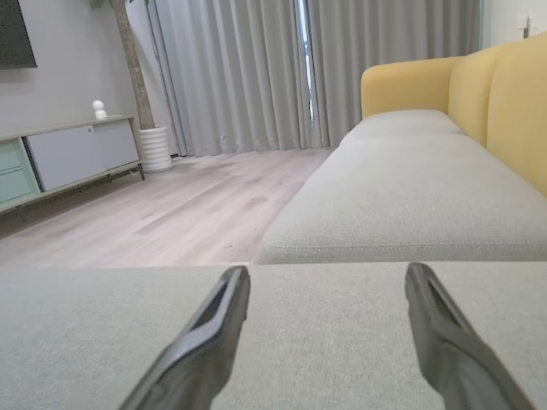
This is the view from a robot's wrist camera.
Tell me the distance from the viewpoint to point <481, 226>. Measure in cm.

56.5 cm.

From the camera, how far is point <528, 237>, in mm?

533 mm.

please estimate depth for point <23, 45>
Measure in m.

2.603 m.

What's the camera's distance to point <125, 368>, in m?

0.308 m.

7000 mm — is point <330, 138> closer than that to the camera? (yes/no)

Yes.

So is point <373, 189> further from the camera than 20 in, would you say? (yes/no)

Yes.

